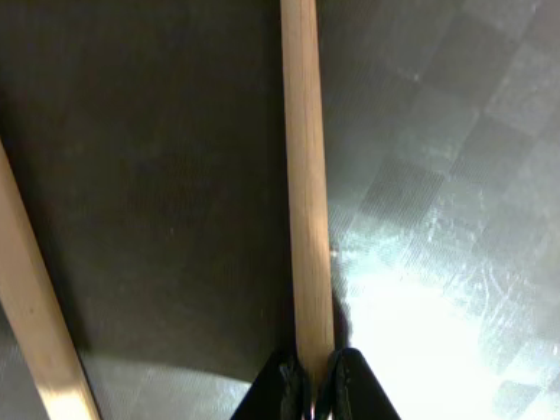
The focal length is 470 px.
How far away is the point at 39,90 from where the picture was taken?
0.072 meters

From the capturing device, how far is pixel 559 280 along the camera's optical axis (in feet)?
0.309

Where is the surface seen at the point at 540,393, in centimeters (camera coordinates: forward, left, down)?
(10.7, -6.2, 4.4)

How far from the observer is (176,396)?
0.320 ft

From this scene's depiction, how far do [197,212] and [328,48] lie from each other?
1.37 inches

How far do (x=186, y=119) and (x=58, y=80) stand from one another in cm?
1.9

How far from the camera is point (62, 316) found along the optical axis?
0.288ft

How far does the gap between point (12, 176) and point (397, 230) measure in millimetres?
66

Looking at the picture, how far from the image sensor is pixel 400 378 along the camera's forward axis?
0.101 metres

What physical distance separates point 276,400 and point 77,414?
0.046 metres

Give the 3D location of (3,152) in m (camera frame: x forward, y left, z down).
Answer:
(0.075, 0.043, -0.009)

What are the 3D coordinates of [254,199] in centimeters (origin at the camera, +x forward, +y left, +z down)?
(8.2, 0.4, -0.2)

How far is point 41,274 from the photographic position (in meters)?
0.083

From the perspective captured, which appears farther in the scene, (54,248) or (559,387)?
(559,387)

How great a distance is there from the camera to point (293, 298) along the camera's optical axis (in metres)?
0.089

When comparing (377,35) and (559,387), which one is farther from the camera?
(559,387)

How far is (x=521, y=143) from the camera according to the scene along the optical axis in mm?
81

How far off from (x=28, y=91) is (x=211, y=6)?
0.030 metres

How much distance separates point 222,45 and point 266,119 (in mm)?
13

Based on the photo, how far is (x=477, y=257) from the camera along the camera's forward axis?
9.0 centimetres
